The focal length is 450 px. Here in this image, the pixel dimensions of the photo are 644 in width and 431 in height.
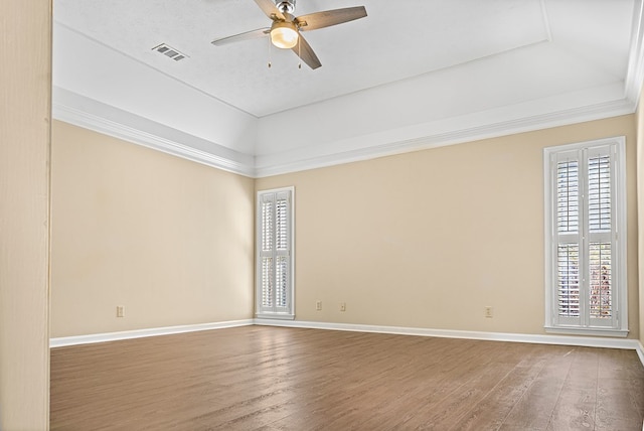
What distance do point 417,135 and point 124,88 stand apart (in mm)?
4174

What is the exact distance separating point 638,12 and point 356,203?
448 centimetres

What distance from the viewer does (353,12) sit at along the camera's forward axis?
12.8 ft

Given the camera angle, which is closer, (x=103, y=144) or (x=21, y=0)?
(x=21, y=0)

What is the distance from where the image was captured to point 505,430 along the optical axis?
2.43m

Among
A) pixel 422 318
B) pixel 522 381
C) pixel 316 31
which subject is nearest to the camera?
pixel 522 381

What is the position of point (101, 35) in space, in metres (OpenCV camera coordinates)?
(-2.53, -2.06, 5.16)

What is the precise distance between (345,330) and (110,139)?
4495mm

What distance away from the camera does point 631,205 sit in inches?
204

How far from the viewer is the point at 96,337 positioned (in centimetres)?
570

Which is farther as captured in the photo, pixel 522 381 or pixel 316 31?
pixel 316 31

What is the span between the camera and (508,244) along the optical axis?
19.6ft

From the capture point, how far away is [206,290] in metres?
7.44

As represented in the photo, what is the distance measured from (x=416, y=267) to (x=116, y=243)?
426 cm

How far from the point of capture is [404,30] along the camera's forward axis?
5.17 metres

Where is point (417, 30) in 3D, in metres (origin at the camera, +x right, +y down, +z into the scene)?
(1.09, -2.12, 5.17)

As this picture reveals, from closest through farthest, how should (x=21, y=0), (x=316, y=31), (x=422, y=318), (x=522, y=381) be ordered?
1. (x=21, y=0)
2. (x=522, y=381)
3. (x=316, y=31)
4. (x=422, y=318)

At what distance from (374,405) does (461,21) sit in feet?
13.6

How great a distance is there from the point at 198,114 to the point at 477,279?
191 inches

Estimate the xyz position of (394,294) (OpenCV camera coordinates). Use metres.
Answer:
(1.11, 1.20, 6.85)

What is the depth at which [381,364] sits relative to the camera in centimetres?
433

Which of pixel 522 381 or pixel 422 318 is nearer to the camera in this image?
pixel 522 381

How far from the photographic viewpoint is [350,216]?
7.47 metres
